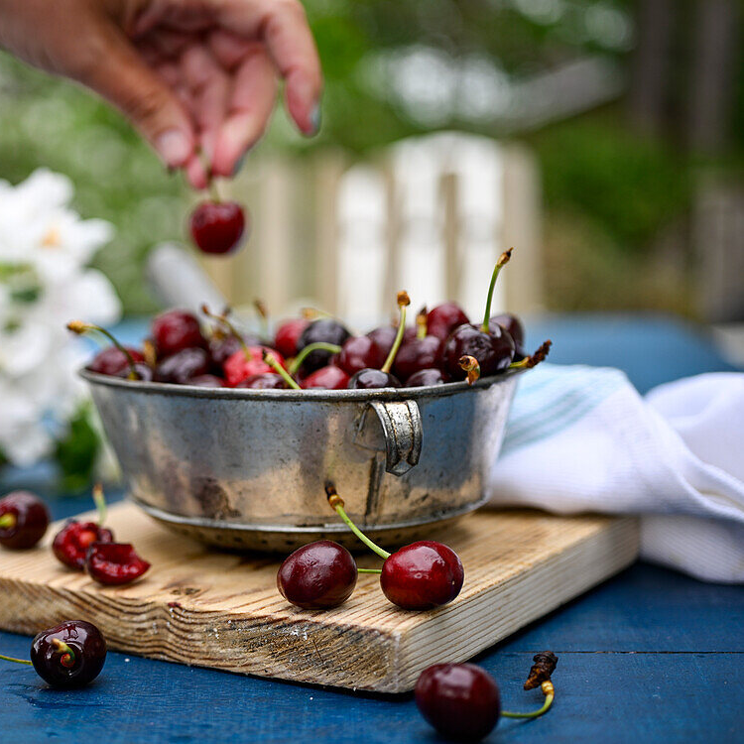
the dark red cherry at column 458, row 700 z-depth:
477 mm.
the pile of cherries at column 320, row 350 depth value:
616 mm.
depth reading for the point at column 390, row 636:
511 mm.
camera depth of the cherry on cutting board at column 410, row 567:
522 mm.
the point at column 27, row 314 vs the metal bowl at column 300, row 451 closest:
The metal bowl at column 300, row 451.
distance between the pile of cherries at column 320, row 350 and the cherry on cutting board at column 410, row 567:
121 mm.
